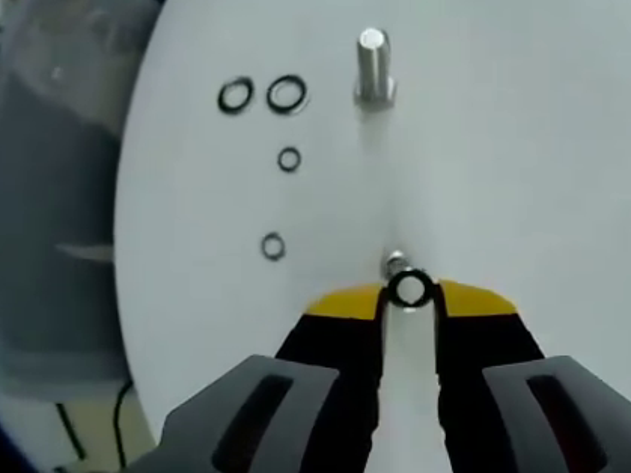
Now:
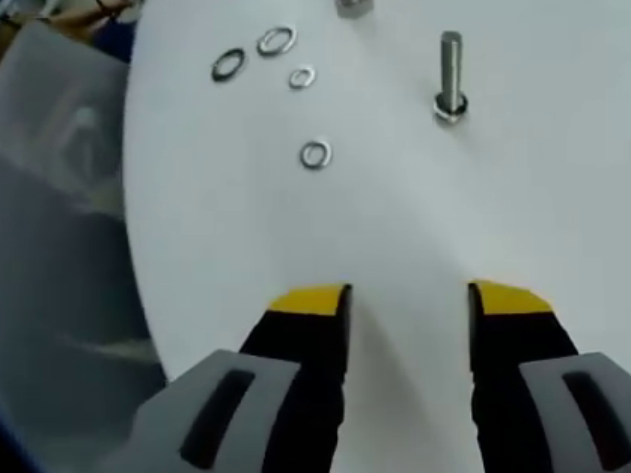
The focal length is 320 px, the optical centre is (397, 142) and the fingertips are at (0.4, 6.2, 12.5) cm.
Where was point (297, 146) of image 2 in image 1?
[261, 232]
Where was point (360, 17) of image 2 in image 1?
[375, 113]
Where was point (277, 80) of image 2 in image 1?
[271, 146]
